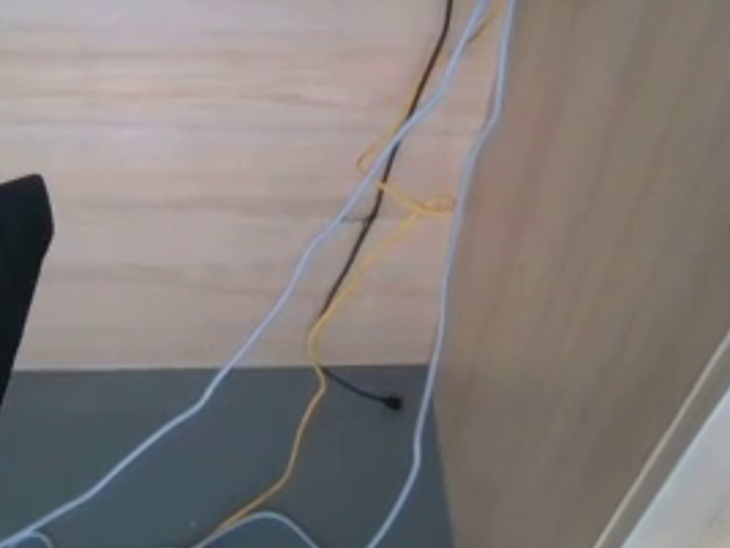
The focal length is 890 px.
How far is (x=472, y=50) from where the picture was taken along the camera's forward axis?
84.9cm

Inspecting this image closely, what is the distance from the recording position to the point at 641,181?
1.898ft

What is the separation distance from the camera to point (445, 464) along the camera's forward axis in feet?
3.735

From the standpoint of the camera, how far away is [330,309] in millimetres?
1138

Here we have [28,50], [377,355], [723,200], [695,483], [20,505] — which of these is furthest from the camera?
[377,355]

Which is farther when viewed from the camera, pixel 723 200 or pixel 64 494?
pixel 64 494

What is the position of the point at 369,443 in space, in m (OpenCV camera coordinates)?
(0.004, 0.217, 1.152)

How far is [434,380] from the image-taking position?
1.183 meters

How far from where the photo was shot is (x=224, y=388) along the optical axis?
1.182m

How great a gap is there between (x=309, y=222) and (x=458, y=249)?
17.7 cm

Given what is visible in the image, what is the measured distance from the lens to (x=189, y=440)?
114.0 cm

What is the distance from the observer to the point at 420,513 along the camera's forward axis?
1.109 meters

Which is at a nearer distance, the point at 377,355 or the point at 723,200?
the point at 723,200

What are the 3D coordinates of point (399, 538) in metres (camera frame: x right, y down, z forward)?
(0.039, 0.319, 1.092)

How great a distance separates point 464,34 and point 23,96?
0.435 m

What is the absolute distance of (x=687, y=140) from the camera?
0.518 metres

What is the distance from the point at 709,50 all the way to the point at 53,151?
67.1cm

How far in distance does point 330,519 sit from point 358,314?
0.252m

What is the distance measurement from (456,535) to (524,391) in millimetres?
329

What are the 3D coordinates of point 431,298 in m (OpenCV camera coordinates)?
(0.082, 0.033, 1.131)

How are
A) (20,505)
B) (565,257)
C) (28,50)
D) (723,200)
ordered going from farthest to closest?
(20,505), (28,50), (565,257), (723,200)

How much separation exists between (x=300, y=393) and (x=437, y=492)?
0.705 feet

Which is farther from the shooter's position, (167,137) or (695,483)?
(167,137)
